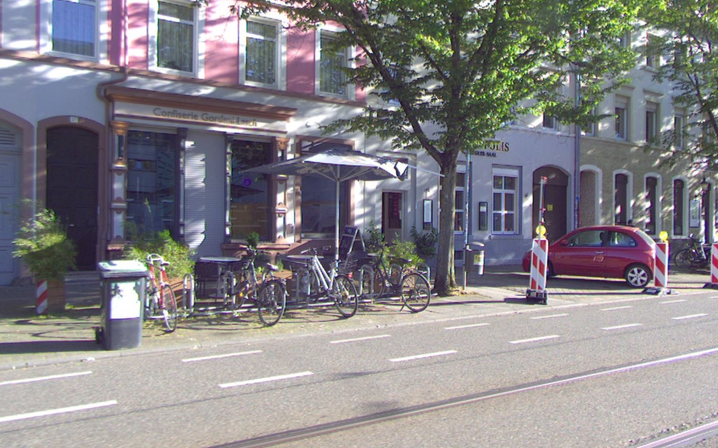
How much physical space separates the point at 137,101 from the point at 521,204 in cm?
1345

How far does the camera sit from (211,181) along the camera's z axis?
14.5 m

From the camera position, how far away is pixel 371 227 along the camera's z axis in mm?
16899

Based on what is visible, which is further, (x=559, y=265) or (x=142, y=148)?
(x=142, y=148)

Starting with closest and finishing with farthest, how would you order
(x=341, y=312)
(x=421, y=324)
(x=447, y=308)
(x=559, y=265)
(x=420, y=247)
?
(x=421, y=324), (x=341, y=312), (x=447, y=308), (x=559, y=265), (x=420, y=247)

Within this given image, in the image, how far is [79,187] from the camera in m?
12.9

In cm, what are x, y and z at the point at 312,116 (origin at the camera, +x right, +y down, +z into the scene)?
(-131, -291, 1596)

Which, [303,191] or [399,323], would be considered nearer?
[399,323]

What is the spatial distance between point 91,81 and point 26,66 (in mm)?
1279

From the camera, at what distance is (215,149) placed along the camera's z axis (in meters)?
14.5

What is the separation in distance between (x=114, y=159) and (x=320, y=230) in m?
5.89

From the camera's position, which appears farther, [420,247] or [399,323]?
[420,247]

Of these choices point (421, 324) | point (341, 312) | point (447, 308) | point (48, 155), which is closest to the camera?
point (421, 324)

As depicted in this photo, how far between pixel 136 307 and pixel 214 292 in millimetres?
4076

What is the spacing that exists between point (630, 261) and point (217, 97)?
11.4 m

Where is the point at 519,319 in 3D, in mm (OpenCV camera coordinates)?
(2625, 1499, 9331)

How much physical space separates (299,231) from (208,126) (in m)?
3.73

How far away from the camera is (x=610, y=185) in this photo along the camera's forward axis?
23.5m

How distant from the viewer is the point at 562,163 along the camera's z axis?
858 inches

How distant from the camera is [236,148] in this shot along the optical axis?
56.4 ft

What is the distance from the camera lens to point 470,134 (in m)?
12.1

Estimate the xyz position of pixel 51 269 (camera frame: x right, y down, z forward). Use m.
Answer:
(-5.03, 0.71, 9.27)

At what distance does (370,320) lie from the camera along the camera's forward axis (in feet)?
30.6
